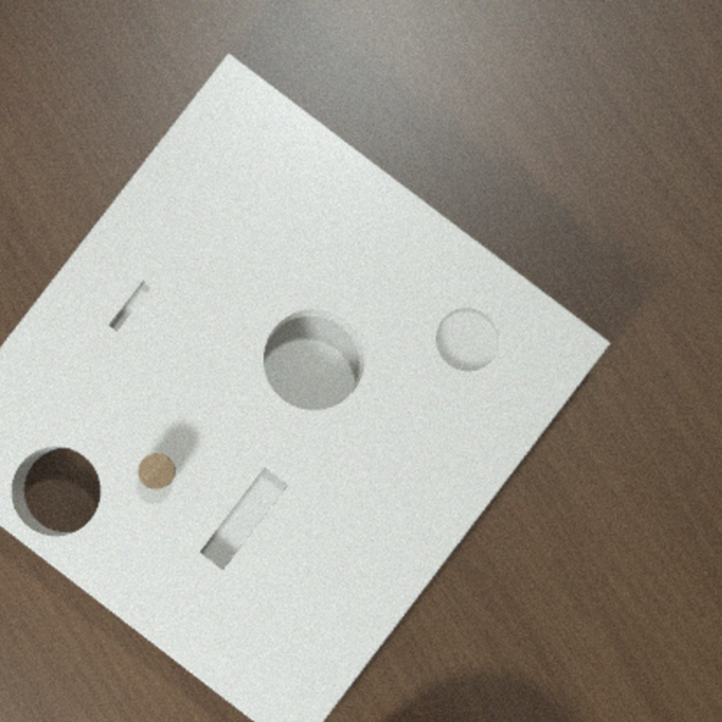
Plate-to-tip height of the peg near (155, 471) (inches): 0.5 inches
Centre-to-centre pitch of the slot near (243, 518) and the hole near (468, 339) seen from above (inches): 4.5 inches
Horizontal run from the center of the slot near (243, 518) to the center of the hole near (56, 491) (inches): 3.0 inches
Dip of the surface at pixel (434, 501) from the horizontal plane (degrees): 0 degrees
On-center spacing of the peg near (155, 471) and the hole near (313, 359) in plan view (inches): 3.0 inches
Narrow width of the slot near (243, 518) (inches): 0.5 inches
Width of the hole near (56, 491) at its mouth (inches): 1.4 inches
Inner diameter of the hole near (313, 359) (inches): 1.6 inches
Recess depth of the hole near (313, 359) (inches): 1.0 inches
